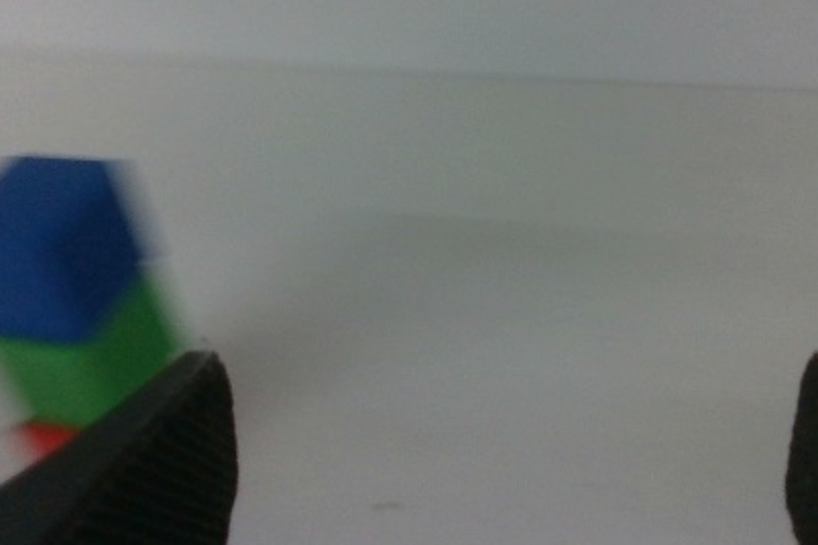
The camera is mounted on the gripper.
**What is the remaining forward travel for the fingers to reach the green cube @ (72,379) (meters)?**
0.209 meters.

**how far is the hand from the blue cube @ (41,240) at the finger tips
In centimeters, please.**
25.9 centimeters.

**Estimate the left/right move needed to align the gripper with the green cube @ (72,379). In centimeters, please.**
16.0 centimeters left.

